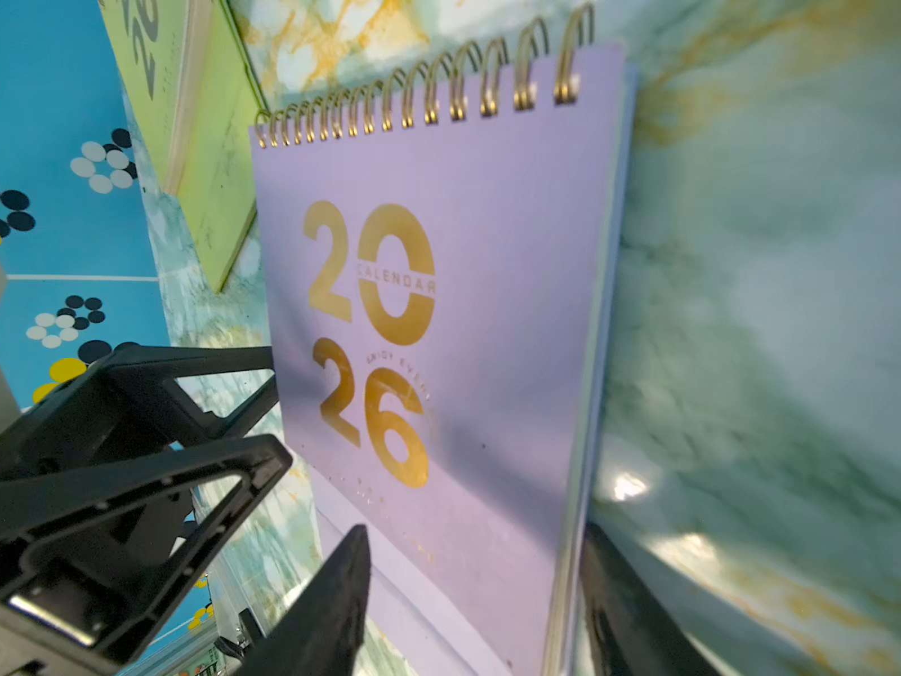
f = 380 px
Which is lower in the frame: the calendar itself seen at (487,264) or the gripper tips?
the gripper tips

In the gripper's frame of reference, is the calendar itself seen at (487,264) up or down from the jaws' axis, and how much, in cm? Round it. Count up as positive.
6

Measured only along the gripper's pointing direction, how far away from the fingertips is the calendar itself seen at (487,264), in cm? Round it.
2

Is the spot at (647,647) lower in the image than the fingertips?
yes

